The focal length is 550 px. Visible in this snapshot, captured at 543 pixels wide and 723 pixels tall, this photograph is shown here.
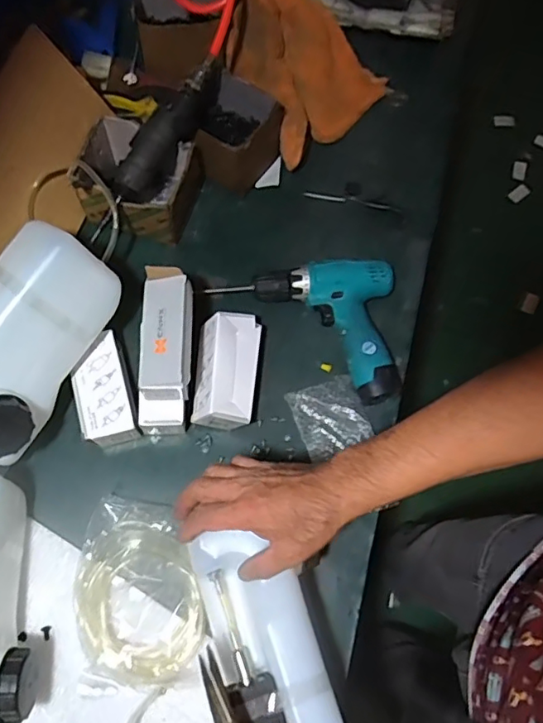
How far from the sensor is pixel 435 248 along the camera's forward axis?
64.08 inches

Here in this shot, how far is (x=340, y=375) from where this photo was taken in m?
0.73

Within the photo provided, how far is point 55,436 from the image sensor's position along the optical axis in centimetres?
68.6

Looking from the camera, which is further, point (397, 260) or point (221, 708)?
point (397, 260)

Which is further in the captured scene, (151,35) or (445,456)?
(151,35)

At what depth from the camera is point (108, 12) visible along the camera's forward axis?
84.2cm

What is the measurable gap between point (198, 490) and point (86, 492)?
8.90 inches

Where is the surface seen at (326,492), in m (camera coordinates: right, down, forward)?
(0.046, 0.113, 0.468)

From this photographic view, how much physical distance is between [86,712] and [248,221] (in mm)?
652

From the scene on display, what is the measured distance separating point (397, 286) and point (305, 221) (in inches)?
6.50

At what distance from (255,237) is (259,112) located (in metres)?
0.17

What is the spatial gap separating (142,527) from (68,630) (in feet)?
0.45

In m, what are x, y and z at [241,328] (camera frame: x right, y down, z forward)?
(-0.039, -0.039, 0.684)

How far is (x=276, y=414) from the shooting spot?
0.71 metres

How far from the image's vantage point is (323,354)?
734 mm

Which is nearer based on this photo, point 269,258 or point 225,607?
point 225,607

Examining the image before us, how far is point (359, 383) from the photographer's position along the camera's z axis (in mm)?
688

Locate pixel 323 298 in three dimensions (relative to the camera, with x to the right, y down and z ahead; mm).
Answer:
(65, -80, 722)

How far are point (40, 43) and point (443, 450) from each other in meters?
0.70

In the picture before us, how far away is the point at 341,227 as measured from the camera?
80.6cm

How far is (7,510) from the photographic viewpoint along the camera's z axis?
57.7cm

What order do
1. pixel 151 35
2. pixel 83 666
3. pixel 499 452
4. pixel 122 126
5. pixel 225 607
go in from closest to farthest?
pixel 499 452 < pixel 225 607 < pixel 83 666 < pixel 122 126 < pixel 151 35

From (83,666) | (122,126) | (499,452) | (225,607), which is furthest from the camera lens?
(122,126)
